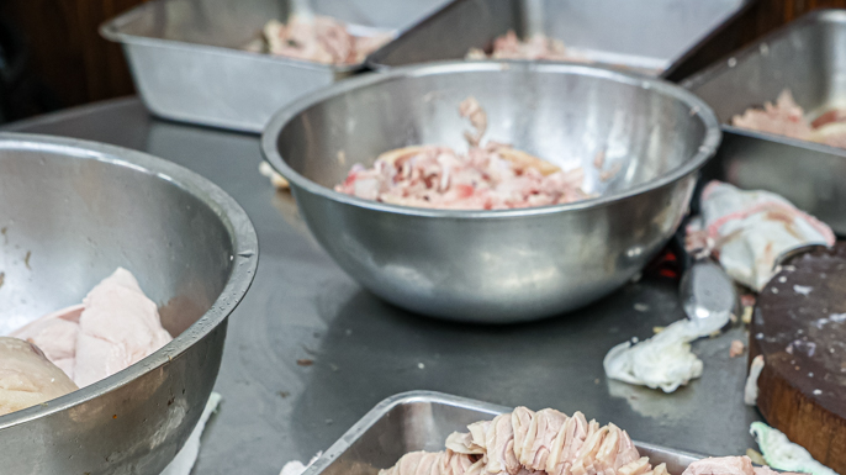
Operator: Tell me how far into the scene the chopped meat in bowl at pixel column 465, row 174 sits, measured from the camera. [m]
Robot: 1.43
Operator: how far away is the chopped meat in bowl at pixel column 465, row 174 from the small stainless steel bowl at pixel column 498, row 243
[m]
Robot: 0.18
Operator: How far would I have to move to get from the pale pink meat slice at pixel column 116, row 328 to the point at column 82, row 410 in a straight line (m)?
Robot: 0.21
